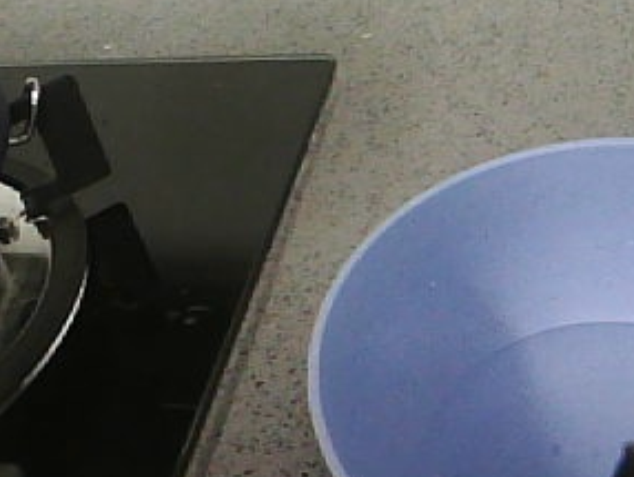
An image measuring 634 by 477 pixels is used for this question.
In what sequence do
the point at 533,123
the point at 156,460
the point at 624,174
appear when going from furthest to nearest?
the point at 533,123, the point at 156,460, the point at 624,174

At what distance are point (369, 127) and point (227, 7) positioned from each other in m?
0.134

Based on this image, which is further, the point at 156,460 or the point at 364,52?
the point at 364,52

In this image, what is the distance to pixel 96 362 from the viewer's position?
0.377 metres

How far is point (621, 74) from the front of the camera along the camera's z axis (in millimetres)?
447

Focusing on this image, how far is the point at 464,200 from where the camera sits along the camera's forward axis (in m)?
0.311

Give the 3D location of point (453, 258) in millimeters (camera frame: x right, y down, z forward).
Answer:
(40, 6, 316)

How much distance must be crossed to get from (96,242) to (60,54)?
0.157m

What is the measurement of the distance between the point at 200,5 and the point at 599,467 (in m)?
0.340

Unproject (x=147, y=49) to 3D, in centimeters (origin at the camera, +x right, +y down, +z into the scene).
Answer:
(-8.3, -9.2, 53.3)

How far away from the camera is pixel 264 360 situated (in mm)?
372

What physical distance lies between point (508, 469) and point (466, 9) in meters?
0.263

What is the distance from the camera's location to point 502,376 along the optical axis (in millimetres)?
324

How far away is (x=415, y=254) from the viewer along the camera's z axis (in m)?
0.309

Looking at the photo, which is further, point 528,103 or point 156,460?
point 528,103

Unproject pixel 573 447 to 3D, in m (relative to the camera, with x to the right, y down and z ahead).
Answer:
(0.073, 0.059, 0.307)

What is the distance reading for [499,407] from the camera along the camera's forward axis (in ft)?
1.045

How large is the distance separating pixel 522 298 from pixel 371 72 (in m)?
0.186

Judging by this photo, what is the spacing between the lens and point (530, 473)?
30.3 cm

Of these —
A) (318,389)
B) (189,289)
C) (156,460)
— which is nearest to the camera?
(318,389)

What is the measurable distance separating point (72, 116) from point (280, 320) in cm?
11.4

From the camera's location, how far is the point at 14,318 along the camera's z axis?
1.279 feet

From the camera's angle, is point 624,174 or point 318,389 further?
point 624,174
